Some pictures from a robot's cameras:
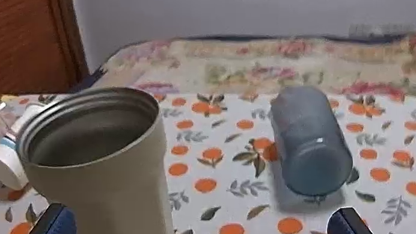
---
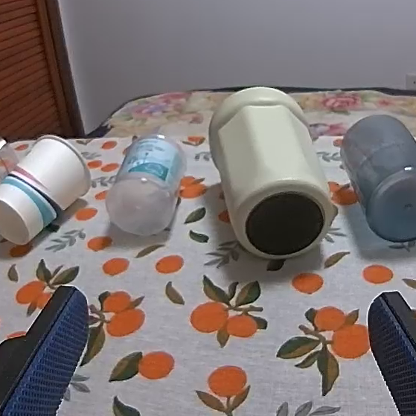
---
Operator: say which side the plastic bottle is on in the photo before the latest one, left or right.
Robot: right
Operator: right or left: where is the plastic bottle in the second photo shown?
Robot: left
